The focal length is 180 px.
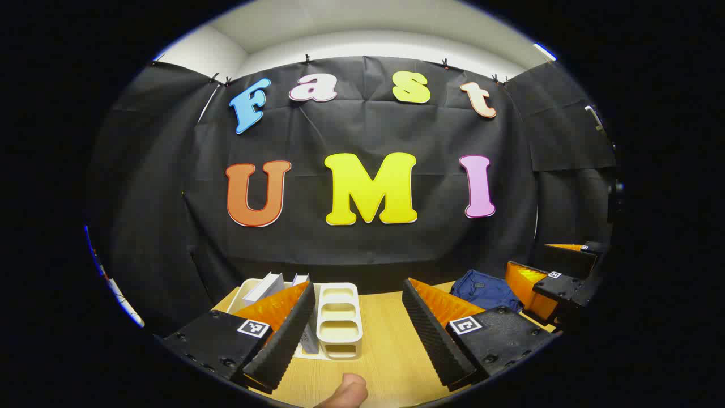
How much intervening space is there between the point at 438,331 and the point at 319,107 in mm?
791

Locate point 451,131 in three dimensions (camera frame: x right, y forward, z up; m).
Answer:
(0.365, 0.606, 0.343)

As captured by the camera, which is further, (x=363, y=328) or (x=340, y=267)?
(x=340, y=267)

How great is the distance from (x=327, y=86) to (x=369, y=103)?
217mm

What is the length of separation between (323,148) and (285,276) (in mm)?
581

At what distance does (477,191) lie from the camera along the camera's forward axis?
0.59m

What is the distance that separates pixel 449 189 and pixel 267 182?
2.268ft

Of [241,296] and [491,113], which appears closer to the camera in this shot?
[241,296]

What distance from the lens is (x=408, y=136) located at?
2.007ft

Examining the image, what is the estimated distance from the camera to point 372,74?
604 millimetres

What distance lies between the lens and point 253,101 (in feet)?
1.98

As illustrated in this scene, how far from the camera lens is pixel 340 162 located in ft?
2.01

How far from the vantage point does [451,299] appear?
0.310ft

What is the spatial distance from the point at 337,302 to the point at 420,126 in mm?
724

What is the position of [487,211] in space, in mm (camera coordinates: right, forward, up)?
(512, 599, -23)

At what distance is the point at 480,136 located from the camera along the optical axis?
0.60 m

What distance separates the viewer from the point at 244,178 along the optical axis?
61.1cm

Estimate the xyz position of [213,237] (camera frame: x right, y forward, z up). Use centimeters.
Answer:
(-68.1, 60.0, -16.4)

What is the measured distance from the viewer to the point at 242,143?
24.20 inches

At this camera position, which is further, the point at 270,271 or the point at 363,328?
the point at 270,271

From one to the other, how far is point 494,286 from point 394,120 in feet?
2.71
